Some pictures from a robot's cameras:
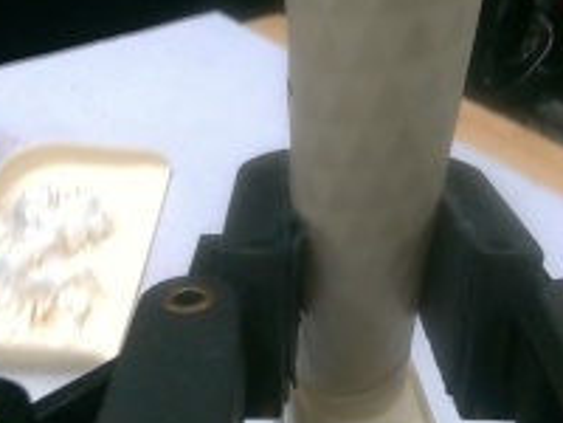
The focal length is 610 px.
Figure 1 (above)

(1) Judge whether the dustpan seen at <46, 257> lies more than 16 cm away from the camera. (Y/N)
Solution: Y.
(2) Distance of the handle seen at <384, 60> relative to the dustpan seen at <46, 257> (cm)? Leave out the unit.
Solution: 31.2
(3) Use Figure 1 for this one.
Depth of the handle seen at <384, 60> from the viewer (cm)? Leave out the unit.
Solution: 6.7
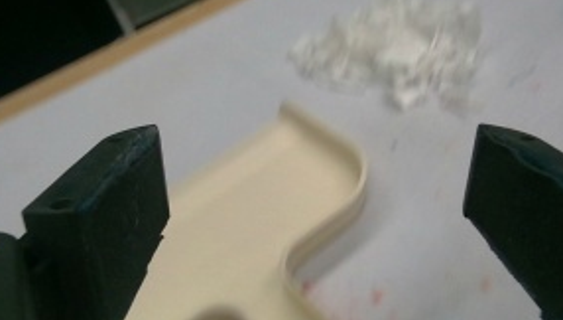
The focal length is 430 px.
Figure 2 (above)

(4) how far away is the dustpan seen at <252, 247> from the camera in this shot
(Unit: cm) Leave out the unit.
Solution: 21.3
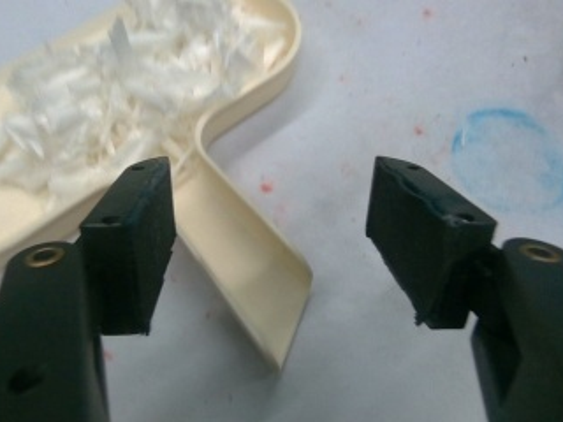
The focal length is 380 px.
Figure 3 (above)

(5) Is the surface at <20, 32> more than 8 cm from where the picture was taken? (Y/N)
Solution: Y.
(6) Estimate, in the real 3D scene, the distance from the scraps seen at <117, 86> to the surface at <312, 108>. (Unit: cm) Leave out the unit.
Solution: 8.2
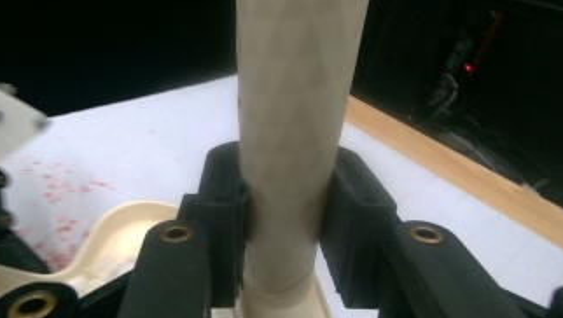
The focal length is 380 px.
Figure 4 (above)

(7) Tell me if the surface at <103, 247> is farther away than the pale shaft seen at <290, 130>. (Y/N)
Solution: Y.
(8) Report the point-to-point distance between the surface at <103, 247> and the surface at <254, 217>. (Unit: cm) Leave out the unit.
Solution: 18.7
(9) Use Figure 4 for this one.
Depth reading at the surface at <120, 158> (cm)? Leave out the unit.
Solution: 33.0
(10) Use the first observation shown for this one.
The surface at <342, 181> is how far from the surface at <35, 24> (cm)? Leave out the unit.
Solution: 126.8
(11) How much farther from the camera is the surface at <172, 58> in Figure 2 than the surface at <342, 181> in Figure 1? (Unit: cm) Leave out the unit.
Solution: 30.6
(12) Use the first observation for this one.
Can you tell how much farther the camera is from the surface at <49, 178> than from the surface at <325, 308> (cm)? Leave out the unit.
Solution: 30.1
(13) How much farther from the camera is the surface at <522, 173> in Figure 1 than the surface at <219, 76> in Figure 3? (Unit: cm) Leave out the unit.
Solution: 33.3
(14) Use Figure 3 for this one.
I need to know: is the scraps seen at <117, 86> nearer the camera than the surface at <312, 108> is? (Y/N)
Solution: Y.
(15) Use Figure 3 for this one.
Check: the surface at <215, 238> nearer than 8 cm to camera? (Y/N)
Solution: N.
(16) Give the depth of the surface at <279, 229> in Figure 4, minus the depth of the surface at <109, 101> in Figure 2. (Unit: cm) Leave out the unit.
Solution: -26.6
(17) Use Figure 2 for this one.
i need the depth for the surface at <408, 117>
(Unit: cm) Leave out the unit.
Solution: 25.6
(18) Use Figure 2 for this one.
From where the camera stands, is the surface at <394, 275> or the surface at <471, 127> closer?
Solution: surface at <394, 275>
